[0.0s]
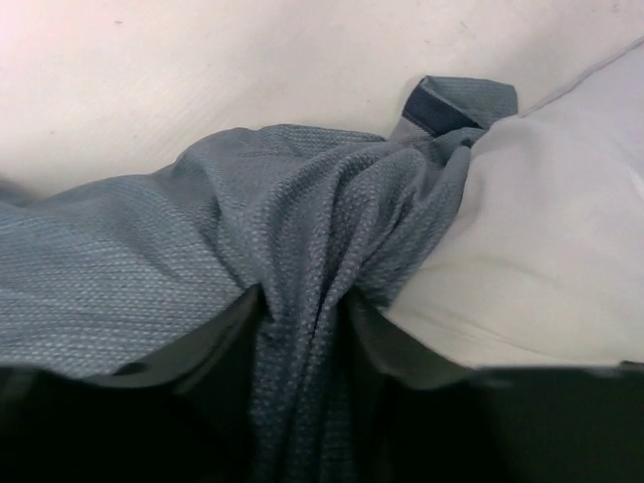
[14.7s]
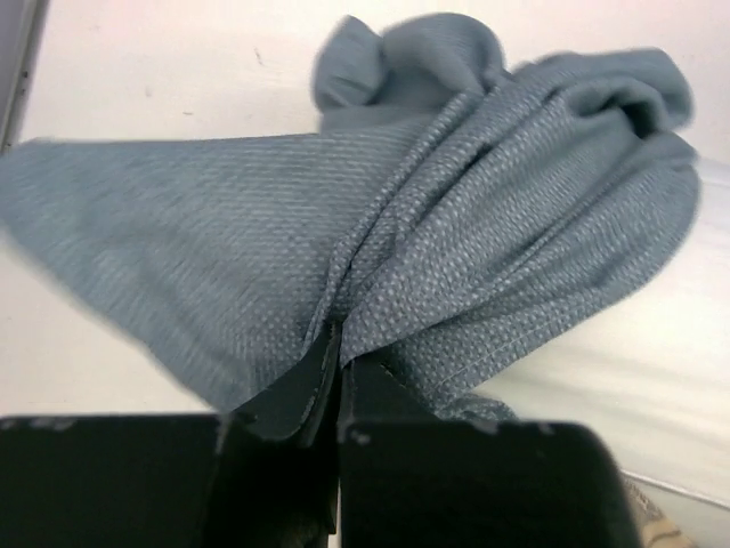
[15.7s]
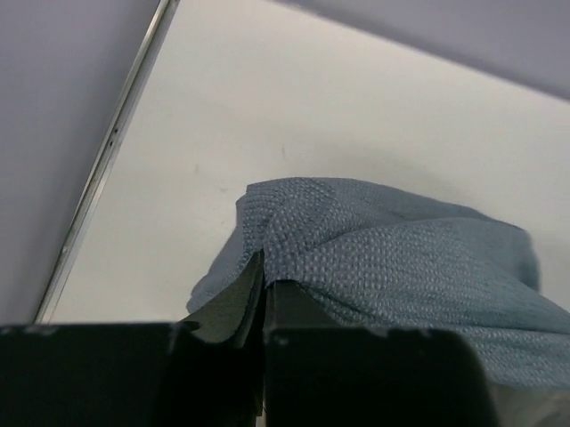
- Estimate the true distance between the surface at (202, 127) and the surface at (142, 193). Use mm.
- 111 mm or so.
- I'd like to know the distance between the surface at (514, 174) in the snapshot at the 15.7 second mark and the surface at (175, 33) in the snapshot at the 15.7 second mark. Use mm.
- Estimated: 478 mm.
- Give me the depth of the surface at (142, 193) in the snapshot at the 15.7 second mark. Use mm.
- About 428 mm from the camera.
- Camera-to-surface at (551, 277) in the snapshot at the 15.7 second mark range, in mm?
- It's roughly 432 mm from the lens.
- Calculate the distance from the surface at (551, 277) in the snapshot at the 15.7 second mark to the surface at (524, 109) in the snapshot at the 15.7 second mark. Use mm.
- About 221 mm.
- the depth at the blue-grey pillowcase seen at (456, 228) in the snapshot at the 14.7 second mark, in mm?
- Its depth is about 142 mm.
